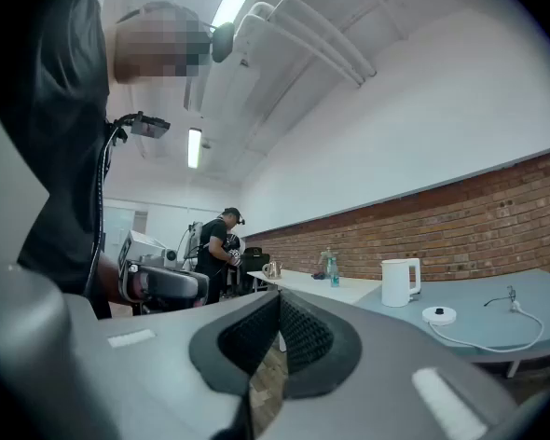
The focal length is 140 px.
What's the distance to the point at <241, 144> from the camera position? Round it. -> Roughly 2.65 m.
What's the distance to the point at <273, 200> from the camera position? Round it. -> Roughly 2.41 m.
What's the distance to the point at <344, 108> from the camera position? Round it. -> Roughly 1.25 m.
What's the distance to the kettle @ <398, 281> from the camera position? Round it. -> Roughly 0.50 m.
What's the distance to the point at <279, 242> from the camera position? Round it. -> Roughly 2.37 m.
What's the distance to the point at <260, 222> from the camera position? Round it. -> Roughly 2.77 m.
